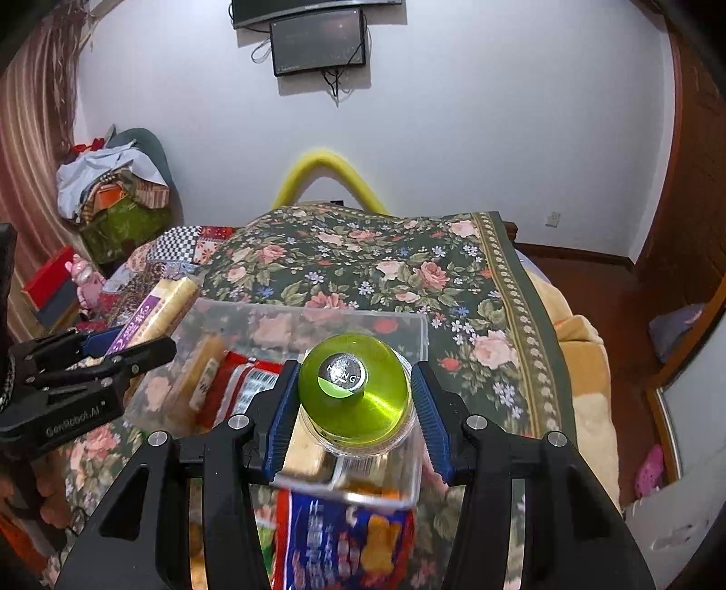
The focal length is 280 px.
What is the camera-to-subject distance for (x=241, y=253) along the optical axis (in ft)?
1.528

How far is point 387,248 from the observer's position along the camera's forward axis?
50.2 centimetres

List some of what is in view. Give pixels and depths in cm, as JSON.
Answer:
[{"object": "green-capped jar", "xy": [354, 386], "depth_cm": 9.0}, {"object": "yellow foam tube", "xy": [327, 168], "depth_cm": 122.7}, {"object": "tan biscuit pack", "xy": [200, 377], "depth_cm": 24.4}, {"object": "red wrapper", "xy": [236, 386], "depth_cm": 24.8}, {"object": "blue snack bag", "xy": [336, 540], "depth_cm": 13.5}]

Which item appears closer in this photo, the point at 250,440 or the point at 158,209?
the point at 250,440

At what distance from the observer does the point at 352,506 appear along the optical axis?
157 millimetres

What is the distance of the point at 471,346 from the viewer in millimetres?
300

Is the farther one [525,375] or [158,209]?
[158,209]

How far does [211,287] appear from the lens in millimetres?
395

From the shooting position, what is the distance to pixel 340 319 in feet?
0.850

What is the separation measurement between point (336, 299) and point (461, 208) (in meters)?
1.188

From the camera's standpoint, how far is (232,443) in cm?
6.2

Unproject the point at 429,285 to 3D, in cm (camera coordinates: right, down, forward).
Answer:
(10.9, -2.3, 40.3)

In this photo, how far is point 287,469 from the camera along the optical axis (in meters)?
0.185

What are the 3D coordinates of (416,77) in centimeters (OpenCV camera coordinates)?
(26.3, -95.7, 90.0)

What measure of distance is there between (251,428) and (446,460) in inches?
2.13

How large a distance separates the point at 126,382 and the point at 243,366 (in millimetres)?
162

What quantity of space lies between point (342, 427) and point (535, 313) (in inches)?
12.84

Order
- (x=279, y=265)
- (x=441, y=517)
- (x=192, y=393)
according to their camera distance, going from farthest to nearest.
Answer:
(x=279, y=265) > (x=192, y=393) > (x=441, y=517)
